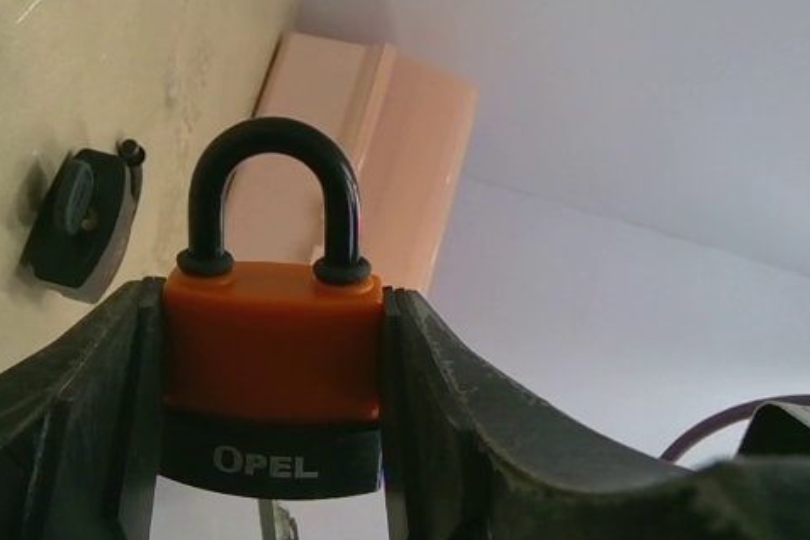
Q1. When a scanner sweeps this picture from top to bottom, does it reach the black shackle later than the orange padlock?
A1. no

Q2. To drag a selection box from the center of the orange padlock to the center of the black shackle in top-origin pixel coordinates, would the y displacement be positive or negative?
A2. negative

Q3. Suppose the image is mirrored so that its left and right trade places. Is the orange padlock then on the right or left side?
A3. right

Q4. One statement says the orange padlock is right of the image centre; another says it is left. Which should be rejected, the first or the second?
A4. the first

